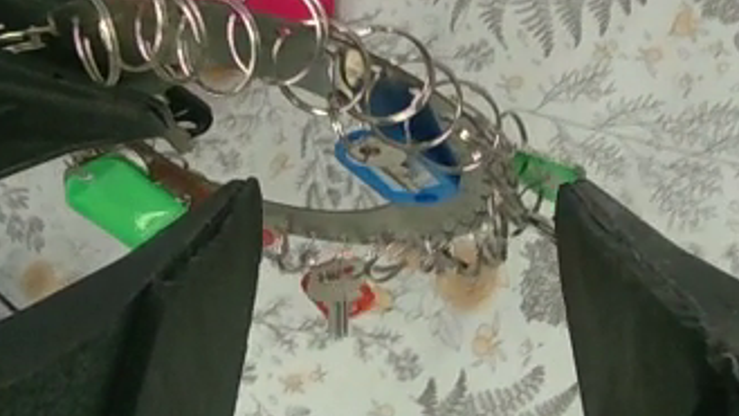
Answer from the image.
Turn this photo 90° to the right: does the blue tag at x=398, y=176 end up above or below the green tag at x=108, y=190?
below
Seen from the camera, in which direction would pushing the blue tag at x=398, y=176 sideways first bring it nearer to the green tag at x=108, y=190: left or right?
left
